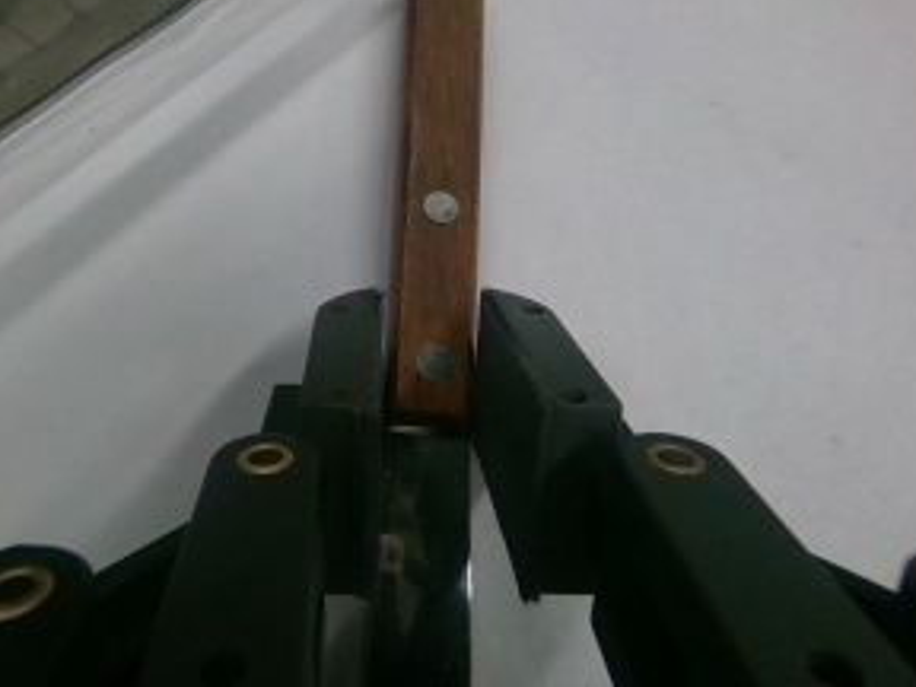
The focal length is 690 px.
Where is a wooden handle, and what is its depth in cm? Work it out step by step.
Position in the image: (434, 281)
Edges: (398, 193), (478, 196)
Apparent span = √((478 - 398)² + (196 - 193)²) = 80 px
True span ≈ 1.2 cm
Distance from the camera = focal length · true span / apparent span = 690 · 1.2 / 80 = 10.3 cm
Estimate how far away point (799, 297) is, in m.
0.127
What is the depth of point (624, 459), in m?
0.068
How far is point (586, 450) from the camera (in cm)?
7.2
